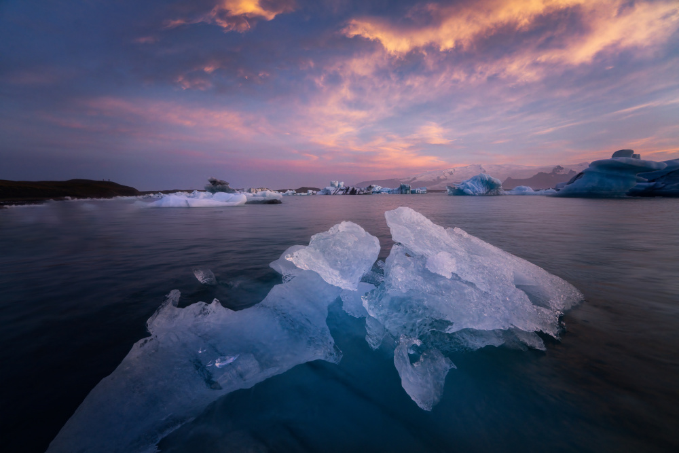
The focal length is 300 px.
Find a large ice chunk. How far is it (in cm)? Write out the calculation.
Position in the image: (456, 301)
Edges: (362, 301), (580, 297)
Size in the image = sqrt((580 - 362)^2 + (301 - 297)^2) = 218 px
True size ≈ 85.0 cm
Distance from the camera = focal length * true size / size in the image = 300 * 85.0 / 218 = 117.0 cm
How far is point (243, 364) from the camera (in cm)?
105.5
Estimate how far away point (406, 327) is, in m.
1.129
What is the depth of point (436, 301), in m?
1.134
